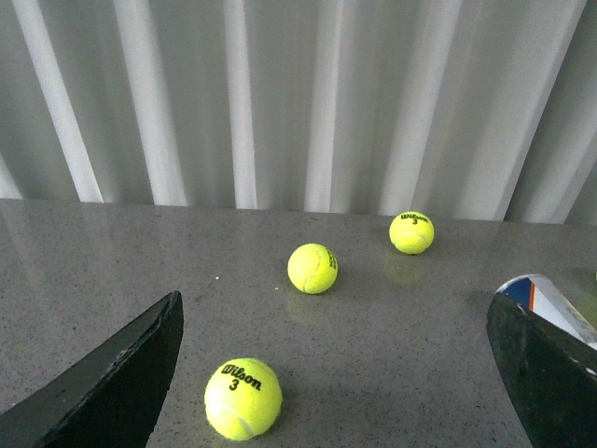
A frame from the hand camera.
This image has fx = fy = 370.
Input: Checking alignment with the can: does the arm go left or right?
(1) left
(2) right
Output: (2)
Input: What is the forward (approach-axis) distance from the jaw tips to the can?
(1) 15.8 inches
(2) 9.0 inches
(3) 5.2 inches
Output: (2)
